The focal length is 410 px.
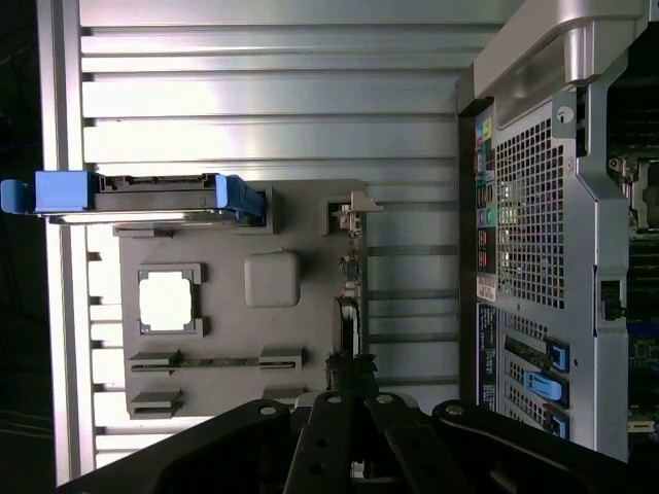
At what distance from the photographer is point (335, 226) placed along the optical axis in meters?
0.332

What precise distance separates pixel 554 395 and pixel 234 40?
1.204 ft

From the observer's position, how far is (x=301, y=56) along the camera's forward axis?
35.8cm

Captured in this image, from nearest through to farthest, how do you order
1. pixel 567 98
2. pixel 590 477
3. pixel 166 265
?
pixel 590 477 → pixel 567 98 → pixel 166 265

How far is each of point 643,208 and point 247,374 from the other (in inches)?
14.64

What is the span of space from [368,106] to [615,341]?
0.852 feet

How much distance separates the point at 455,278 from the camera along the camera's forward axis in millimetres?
365

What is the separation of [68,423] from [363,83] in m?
0.407

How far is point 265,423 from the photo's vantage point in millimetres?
96

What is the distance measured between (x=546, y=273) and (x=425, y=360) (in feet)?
0.518

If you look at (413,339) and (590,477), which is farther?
(413,339)

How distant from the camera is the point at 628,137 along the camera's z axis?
0.343m

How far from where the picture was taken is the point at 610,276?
0.650 feet

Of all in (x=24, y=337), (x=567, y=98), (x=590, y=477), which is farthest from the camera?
(x=24, y=337)

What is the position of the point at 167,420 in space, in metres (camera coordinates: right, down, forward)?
(-0.148, 0.155, 0.369)

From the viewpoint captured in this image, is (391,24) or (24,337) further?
(24,337)

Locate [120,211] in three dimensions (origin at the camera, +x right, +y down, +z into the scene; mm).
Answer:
(-107, -21, 208)

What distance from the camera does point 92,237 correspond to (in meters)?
0.363

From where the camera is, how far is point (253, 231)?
1.050ft

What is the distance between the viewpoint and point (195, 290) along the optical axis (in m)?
0.354

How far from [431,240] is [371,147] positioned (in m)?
0.099

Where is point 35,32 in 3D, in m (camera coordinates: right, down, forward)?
(-0.848, -0.637, 1.162)

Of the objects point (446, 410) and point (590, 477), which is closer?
point (590, 477)
